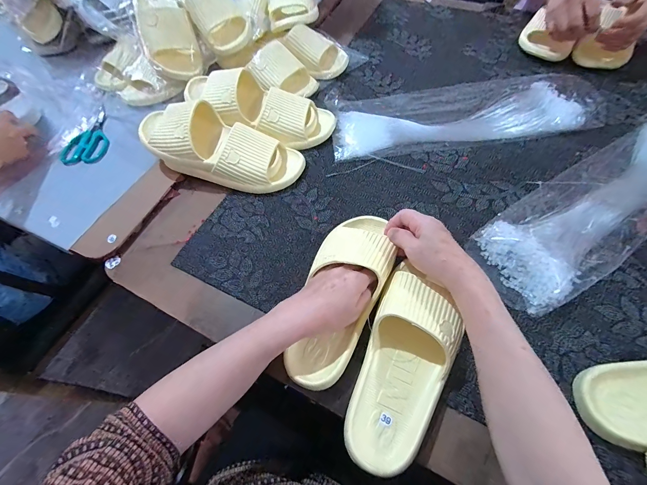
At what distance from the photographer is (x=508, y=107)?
22.36 inches

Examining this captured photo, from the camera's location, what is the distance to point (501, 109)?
569mm

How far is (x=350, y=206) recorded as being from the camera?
0.498 m

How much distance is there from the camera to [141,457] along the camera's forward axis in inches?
10.91

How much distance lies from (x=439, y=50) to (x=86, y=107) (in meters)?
0.772

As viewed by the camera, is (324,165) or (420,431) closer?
(420,431)

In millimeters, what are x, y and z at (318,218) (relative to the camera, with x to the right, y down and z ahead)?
(-9, -38, 488)

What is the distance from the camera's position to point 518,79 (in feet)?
2.003

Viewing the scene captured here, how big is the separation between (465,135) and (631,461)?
1.598ft

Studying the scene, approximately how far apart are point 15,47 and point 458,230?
1132 mm

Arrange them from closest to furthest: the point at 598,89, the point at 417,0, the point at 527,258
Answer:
the point at 527,258 → the point at 598,89 → the point at 417,0

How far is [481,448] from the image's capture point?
0.330 metres

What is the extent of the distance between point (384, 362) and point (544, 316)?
216 mm

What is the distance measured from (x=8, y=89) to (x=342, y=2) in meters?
0.831

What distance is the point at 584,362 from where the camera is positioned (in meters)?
0.362

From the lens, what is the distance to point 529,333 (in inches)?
15.14

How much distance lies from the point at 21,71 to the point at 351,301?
3.142 ft

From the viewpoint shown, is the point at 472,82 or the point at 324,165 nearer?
the point at 324,165

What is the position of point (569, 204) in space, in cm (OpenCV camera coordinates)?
(37.4, -5.8, 46.4)

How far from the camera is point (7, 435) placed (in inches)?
39.98

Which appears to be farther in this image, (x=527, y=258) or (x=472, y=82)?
(x=472, y=82)

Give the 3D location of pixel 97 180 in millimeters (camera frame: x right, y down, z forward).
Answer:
(-408, -113, 551)

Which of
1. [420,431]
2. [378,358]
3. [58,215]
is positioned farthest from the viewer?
[58,215]
